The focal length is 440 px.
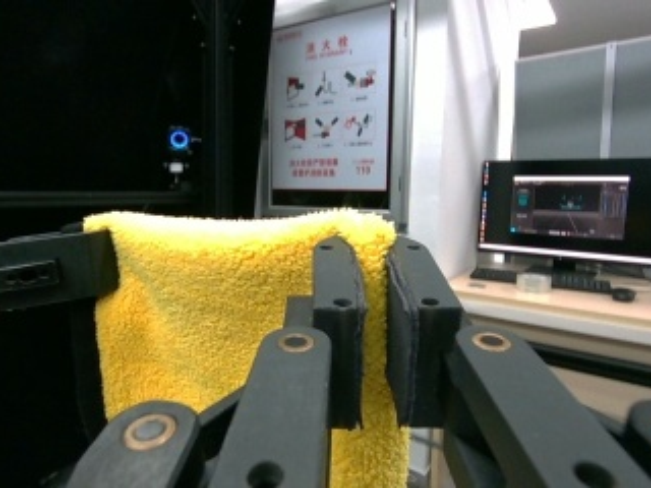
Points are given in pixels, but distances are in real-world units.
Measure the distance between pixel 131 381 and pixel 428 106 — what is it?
53.91 inches

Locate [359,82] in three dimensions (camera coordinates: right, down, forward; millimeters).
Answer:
(113, -547, 1492)

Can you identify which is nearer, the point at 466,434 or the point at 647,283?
the point at 466,434

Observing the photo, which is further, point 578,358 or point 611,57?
point 611,57

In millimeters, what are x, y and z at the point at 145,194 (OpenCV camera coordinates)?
(-572, -159, 1404)

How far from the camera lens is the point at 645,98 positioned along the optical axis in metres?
1.549

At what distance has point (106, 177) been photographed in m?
1.343

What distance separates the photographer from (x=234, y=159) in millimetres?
1594

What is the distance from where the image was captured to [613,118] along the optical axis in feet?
5.331

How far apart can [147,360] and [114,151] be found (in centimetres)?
135.9

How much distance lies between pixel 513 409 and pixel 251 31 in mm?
1603

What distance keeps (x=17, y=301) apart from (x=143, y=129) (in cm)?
140.6

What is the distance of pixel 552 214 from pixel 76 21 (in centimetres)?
163.3

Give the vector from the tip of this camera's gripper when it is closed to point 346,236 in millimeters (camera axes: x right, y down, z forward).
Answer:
(-3, -8, 6)

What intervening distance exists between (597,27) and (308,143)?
2871mm

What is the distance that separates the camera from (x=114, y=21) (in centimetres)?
129.9

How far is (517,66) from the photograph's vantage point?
1.819 m

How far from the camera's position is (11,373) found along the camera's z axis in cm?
128.4

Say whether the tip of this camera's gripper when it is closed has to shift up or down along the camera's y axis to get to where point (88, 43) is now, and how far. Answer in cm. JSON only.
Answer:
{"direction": "up", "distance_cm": 57.5}

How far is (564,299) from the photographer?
129.8cm

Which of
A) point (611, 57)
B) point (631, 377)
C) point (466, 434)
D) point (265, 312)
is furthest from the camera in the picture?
point (611, 57)

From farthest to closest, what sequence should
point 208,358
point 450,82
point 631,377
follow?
point 450,82 → point 631,377 → point 208,358

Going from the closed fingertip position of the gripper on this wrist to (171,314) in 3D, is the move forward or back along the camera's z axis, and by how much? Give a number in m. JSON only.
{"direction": "forward", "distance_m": 0.044}

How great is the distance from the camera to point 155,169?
1.477 meters

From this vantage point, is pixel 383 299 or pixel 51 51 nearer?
pixel 383 299

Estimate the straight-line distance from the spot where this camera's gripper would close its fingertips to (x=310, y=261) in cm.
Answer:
1.8

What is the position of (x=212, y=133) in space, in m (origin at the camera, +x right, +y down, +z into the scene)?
(-0.384, -0.378, 1.504)
